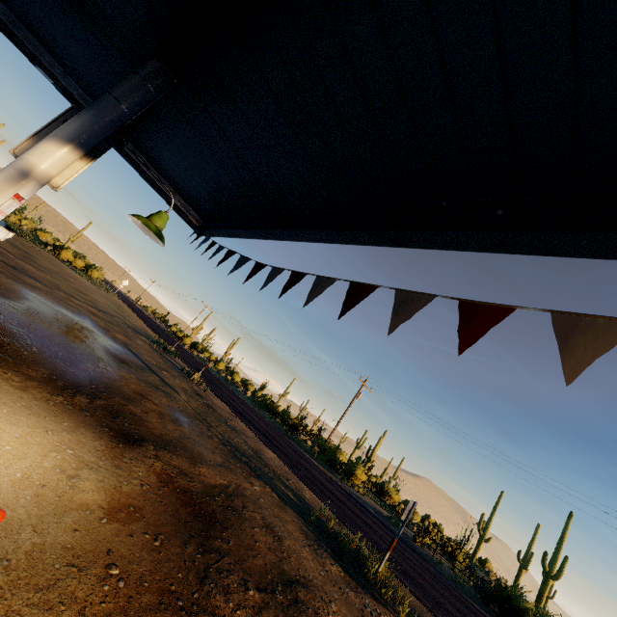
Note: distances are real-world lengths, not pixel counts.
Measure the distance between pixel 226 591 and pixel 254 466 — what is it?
5625mm

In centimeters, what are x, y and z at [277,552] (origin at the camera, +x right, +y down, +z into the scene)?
(-50, 387, 489)

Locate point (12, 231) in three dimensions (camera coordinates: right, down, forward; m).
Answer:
(-3.38, -0.87, 3.52)

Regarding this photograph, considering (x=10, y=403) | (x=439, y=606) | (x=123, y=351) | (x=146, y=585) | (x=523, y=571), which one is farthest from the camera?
(x=523, y=571)

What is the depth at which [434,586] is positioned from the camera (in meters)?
10.0

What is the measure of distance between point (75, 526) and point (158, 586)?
0.95 m

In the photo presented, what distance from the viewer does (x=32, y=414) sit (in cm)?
403

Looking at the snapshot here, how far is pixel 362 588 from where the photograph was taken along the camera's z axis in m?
5.79

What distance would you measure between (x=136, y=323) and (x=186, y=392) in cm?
1633

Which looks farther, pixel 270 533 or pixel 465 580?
pixel 465 580

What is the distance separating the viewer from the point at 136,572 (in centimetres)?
284

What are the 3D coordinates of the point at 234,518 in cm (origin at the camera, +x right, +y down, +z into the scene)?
(-120, 342, 504)

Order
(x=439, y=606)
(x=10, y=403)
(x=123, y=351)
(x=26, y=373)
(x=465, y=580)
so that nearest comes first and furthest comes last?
(x=10, y=403)
(x=26, y=373)
(x=439, y=606)
(x=123, y=351)
(x=465, y=580)

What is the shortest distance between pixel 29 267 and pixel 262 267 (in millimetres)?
16558

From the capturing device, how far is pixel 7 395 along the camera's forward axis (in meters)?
4.05

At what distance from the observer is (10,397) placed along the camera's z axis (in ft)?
13.3

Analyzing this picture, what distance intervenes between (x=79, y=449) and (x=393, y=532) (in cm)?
1687

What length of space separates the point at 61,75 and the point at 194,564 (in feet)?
26.2

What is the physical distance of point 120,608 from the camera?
8.05 feet

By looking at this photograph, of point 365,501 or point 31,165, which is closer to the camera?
point 31,165

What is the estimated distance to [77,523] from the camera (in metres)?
2.90

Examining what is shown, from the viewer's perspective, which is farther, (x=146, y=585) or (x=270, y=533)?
(x=270, y=533)

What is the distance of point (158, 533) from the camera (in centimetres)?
350
